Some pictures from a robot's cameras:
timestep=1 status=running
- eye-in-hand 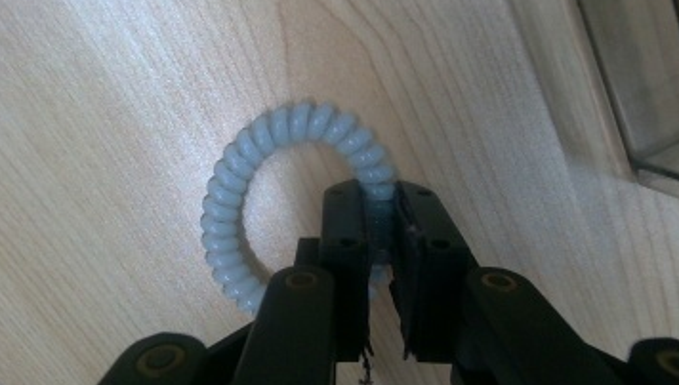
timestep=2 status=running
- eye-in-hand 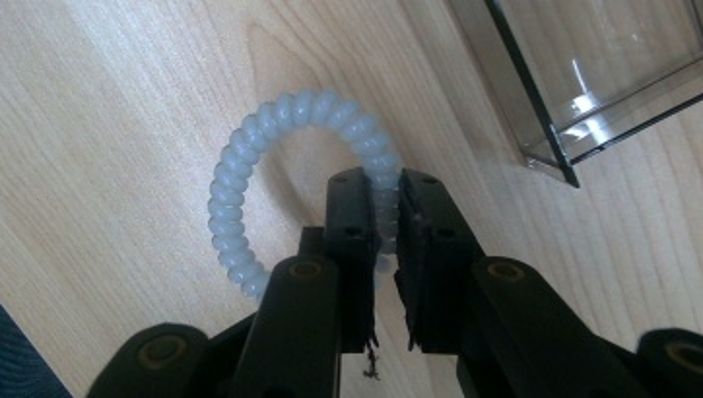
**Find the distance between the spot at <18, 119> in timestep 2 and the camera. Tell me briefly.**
Maybe 13.1 cm.

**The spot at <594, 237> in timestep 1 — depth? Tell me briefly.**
Somewhere near 11.3 cm.

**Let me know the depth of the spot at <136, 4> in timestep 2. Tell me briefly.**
12.6 cm from the camera.

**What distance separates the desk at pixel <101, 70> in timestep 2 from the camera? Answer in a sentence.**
It's roughly 12.9 cm from the lens.

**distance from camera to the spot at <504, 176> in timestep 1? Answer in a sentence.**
The depth is 10.7 cm.

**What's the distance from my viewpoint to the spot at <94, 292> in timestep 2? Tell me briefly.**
Roughly 14.7 cm.

